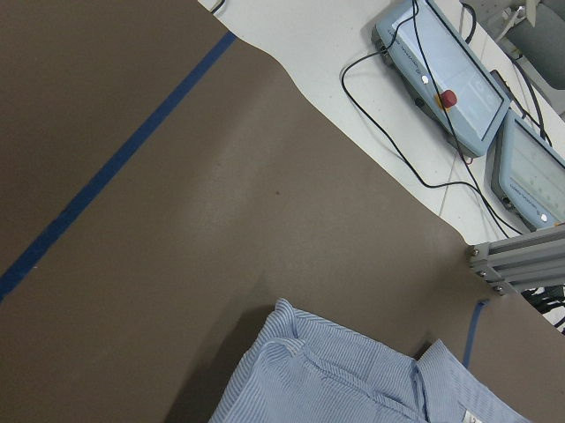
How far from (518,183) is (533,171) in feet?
0.262

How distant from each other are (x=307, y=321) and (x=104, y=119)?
228 millimetres

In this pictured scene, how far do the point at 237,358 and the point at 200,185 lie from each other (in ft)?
0.453

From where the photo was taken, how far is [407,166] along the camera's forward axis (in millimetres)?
659

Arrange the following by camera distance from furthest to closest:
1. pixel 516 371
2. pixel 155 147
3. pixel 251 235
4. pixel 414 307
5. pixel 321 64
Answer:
pixel 321 64 > pixel 516 371 > pixel 414 307 > pixel 251 235 > pixel 155 147

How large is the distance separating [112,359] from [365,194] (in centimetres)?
28.4

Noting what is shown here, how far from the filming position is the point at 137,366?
0.271 m

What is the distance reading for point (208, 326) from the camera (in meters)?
0.304

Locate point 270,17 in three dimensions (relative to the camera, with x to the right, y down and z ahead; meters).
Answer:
(-0.018, -0.284, 0.591)

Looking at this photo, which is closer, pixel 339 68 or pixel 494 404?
pixel 494 404

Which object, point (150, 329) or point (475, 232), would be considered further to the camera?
point (475, 232)

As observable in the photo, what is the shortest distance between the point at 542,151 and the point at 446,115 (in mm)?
321

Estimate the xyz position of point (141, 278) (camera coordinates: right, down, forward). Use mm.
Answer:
(-99, 45, 289)

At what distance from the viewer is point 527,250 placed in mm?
429

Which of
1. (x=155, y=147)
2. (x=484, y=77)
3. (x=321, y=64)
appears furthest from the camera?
(x=484, y=77)

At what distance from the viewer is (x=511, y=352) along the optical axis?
1.599 ft

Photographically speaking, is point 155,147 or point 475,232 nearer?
point 155,147

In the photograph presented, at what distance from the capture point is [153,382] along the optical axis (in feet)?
0.895

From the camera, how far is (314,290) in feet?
1.195

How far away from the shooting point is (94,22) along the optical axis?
0.326m

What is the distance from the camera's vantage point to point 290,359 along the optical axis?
13.00 inches

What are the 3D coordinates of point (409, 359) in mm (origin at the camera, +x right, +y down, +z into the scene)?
(120, 140, 392)

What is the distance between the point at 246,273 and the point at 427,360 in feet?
0.668
